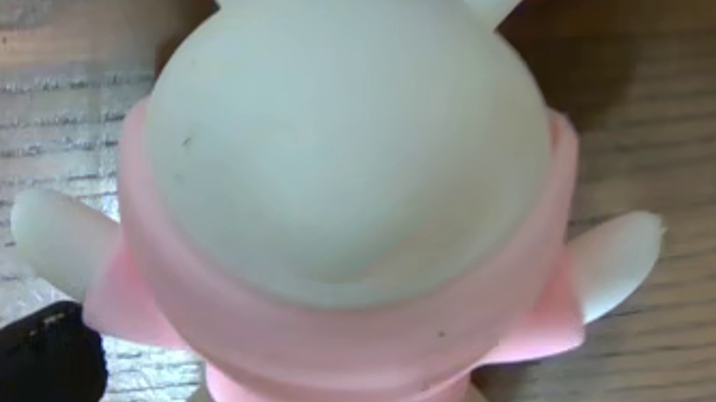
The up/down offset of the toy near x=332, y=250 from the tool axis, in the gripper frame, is 3.1 cm up.
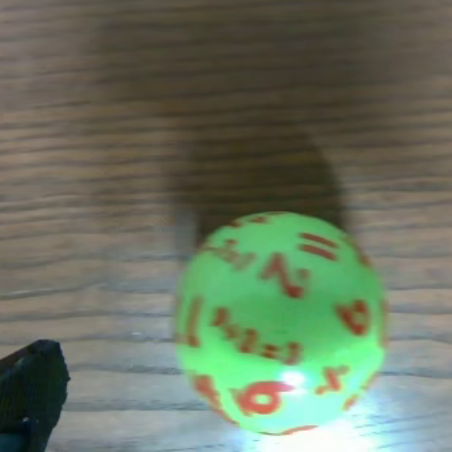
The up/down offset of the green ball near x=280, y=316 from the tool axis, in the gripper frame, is 0.3 cm up.
